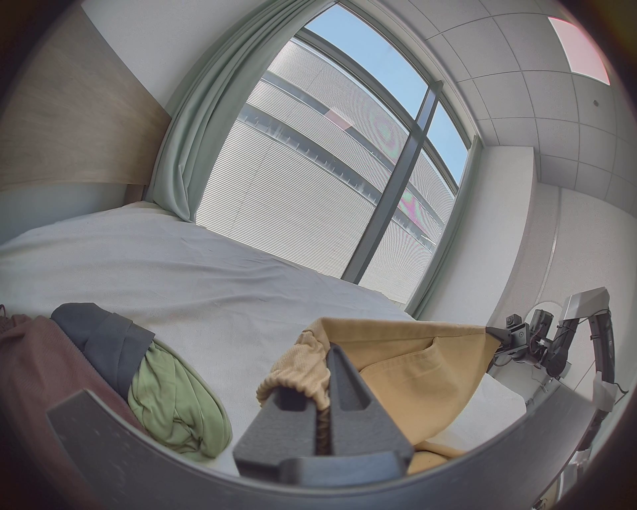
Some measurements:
Find the real distance, not the image one, between the spot at pixel (x=272, y=110) and the spot at pixel (x=424, y=207). Roughly is fine.
Answer: 1676mm
Report the point-to-point distance between the spot at pixel (x=261, y=304) and the spot at pixel (x=310, y=300). Roughly is fine.
Answer: 244mm
Between the spot at pixel (x=453, y=198) and the spot at pixel (x=364, y=250), how far is it? Roughly is fine.
Answer: 1632mm
